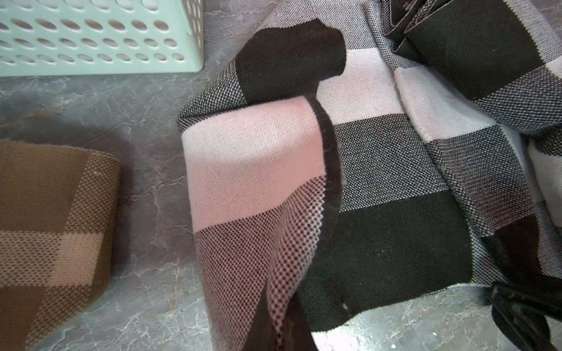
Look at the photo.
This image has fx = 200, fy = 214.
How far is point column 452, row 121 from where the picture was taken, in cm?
19.4
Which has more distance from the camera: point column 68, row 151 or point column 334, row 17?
point column 334, row 17
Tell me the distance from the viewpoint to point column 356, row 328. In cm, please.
16.1
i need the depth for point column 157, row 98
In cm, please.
18.5
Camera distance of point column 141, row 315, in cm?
15.2
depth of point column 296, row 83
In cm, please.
15.7
